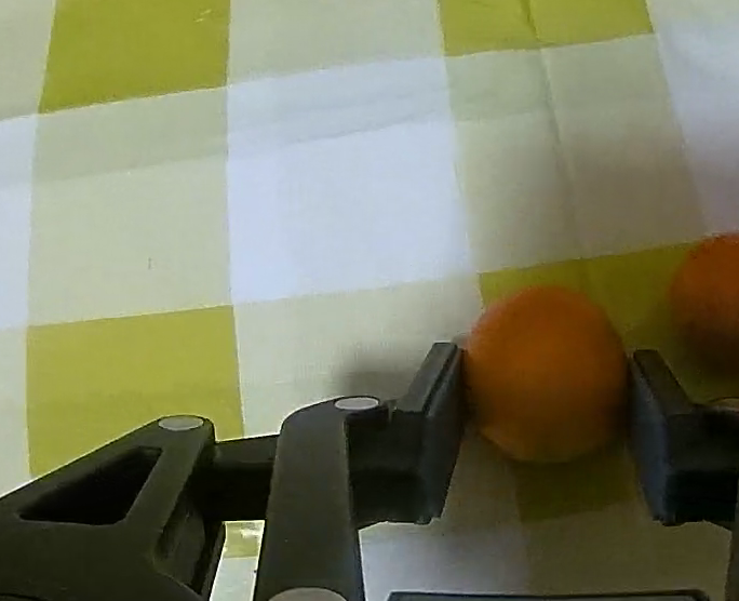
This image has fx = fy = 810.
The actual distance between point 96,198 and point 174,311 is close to 4 cm.
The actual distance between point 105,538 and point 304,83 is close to 14 cm.
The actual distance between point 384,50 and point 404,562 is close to 12 cm.
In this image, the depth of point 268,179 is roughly 19 cm.
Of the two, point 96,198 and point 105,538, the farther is point 96,198.
